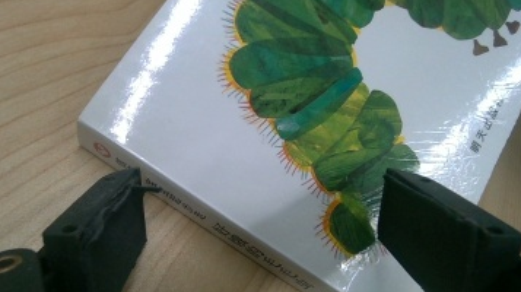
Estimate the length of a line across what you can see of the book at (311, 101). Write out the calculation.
Actual size ≈ 13.1 cm
Edges: (148, 27), (485, 181)
Size in the image = √((485 - 148)² + (181 - 27)²) = 371 px
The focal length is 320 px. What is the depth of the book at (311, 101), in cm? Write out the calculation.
Depth = focal length × actual size / size in the image = 320 × 13.1 / 371 = 11.3 cm
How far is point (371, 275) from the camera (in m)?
0.11
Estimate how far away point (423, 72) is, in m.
0.13
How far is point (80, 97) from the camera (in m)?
0.12
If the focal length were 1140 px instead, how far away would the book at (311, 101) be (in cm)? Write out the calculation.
Depth = focal length × actual size / size in the image = 1140 × 13.1 / 371 = 40.3 cm
